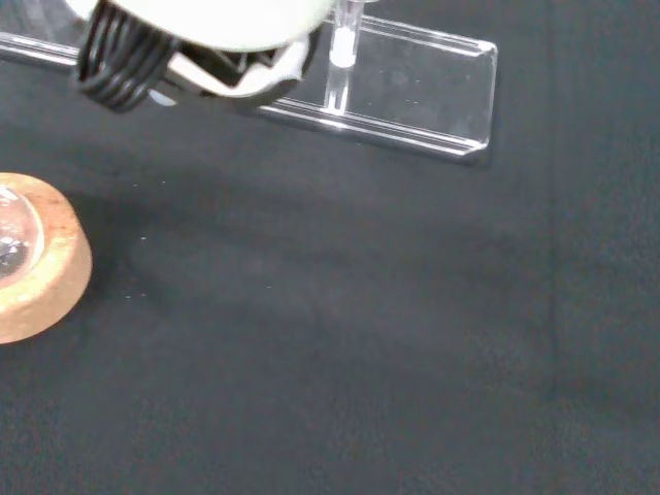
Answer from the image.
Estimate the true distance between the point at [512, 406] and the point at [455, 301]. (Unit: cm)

5.9 cm.

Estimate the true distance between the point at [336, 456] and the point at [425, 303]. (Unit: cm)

9.0 cm.

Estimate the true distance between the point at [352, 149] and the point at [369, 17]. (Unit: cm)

11.8 cm.

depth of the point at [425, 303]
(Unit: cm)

32.5 cm.

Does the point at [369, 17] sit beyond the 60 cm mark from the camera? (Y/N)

N.

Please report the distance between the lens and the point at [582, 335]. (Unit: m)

0.326 m.

